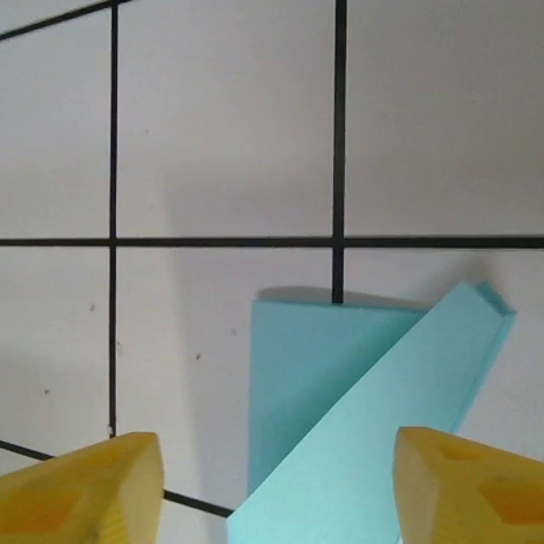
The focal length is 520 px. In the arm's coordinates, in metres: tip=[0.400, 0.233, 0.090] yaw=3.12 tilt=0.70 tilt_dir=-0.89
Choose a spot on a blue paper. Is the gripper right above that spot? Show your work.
Blue paper: at (322, 516)
Spot straight below the gripper: (392, 388)
Gap right in the picture ~ -0.024 m
Gap up in the picture ~ -0.044 m
Picture right, in the arm's axes = (cos(yaw), sin(yaw)) = (cos(3.12), sin(3.12)) = (-1.000, 0.022)
Picture up, in the arm's axes = (-sin(yaw), cos(yaw)) = (-0.022, -1.000)
Move = gap right * picture right + gap up * picture up = -0.024 * (-1.000, 0.022) + (-0.044) * (-0.022, -1.000) = (0.025, 0.043) m
Target = tip + move = (0.400, 0.233) + (0.025, 0.043) = (0.425, 0.276) m
Length of the move = sqrt(0.025**2 + 0.043**2) = 0.050 m
Lined up (within 0.02 m)? 0.050 >= 0.02, so no
